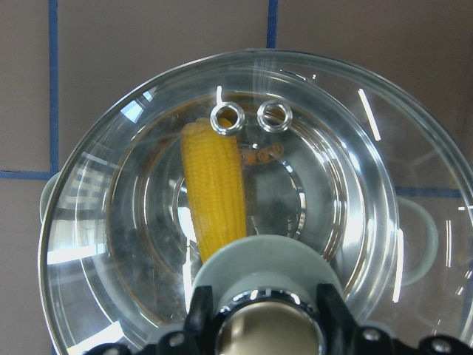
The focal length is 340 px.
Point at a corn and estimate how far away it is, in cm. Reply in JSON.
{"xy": [211, 154], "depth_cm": 24.3}
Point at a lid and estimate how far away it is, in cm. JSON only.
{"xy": [344, 196], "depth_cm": 25.8}
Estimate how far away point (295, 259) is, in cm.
16.0
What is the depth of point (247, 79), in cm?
21.1
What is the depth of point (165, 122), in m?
0.220
